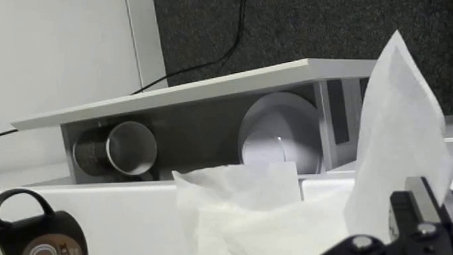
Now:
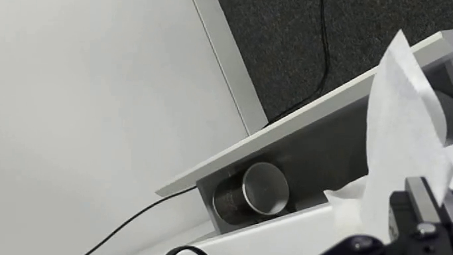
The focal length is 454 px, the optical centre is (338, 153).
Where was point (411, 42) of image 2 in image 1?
[322, 40]
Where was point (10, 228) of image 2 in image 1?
out of view
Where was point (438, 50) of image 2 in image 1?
[303, 72]
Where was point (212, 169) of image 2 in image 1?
[81, 116]
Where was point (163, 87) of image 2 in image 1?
[55, 9]
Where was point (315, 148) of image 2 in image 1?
[191, 122]
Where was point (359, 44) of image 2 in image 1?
[274, 26]
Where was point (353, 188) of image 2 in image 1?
[198, 174]
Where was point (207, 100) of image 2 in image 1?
[103, 36]
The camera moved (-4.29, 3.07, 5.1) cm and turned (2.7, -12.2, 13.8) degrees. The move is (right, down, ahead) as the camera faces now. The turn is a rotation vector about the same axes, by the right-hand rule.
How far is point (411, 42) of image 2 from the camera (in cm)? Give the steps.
Match in image 1: (322, 40)
Lens distortion: small
With the camera's turn undone = (322, 40) rotated by (-2.7, 12.2, -13.8) degrees = (394, 57)
Shift in x = 394 - 411 = -17 px
Pixels from centre = 394 - 338 = 56 px
Depth = (focal length × move right - pixels from centre × move ahead) / shift = (454 × (-4.29) - 56 × 5.1) / (-17) = (-1947.66 - 285.6) / (-17) = -2233.26 / (-17) = 131.4 cm
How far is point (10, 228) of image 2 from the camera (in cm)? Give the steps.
Match in image 1: out of view, so can't triangulate
Estimated depth ≈ 109.7 cm
